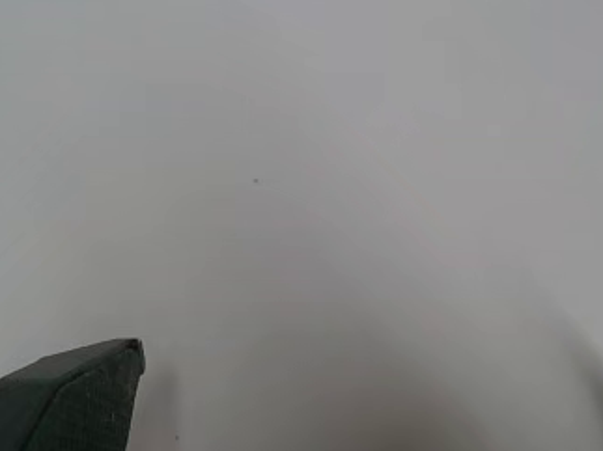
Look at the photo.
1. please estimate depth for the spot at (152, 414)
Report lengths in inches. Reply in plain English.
I'd say 4.7 inches.
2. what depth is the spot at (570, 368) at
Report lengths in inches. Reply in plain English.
The spot at (570, 368) sits about 5.0 inches away.
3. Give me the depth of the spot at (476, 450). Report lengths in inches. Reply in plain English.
Maybe 4.6 inches.
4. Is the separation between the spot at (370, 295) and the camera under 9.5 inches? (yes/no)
Yes.
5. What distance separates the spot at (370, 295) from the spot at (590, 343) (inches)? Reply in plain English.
Somewhere around 1.6 inches.
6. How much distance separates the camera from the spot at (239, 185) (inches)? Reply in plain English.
Close to 6.0 inches.
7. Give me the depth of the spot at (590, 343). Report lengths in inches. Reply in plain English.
About 5.1 inches.
